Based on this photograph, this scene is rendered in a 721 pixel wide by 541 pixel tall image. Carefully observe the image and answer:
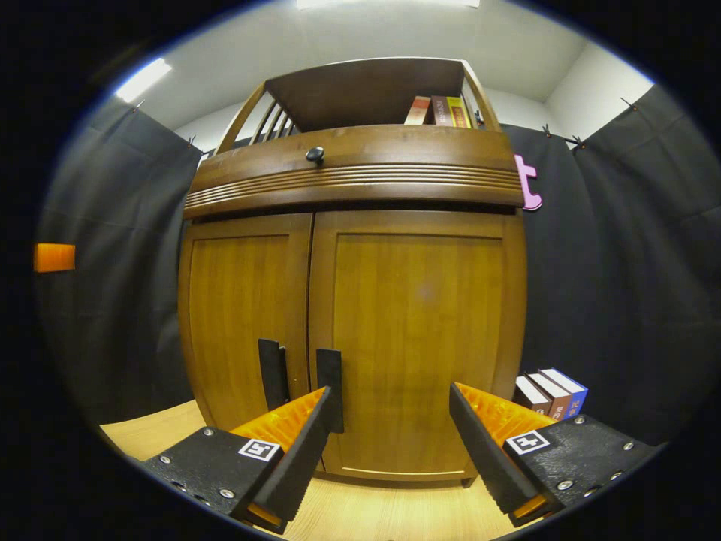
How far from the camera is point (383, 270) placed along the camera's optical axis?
0.969ft

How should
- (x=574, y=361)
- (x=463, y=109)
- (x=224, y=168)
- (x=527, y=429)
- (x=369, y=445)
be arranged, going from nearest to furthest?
1. (x=527, y=429)
2. (x=369, y=445)
3. (x=224, y=168)
4. (x=463, y=109)
5. (x=574, y=361)

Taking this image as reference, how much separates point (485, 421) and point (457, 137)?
0.374 m

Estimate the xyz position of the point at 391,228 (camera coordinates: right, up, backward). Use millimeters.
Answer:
(38, 59, -295)

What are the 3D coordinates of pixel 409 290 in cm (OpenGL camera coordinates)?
(5.9, -2.7, -28.6)

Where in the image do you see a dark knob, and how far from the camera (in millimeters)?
(314, 155), 296 millimeters

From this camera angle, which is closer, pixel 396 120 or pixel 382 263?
pixel 382 263

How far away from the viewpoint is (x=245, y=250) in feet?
1.113

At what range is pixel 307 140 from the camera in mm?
330

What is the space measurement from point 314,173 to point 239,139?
3.992 feet

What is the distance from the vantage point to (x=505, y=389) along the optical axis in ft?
0.786

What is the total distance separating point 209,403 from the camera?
1.104ft

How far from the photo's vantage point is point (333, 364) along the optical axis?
277mm

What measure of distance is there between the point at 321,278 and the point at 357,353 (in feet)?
0.393

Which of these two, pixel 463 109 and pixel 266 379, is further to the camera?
pixel 463 109

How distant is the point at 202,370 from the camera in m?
0.345

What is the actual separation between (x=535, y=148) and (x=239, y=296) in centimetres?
126.3

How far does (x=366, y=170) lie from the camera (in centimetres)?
29.7
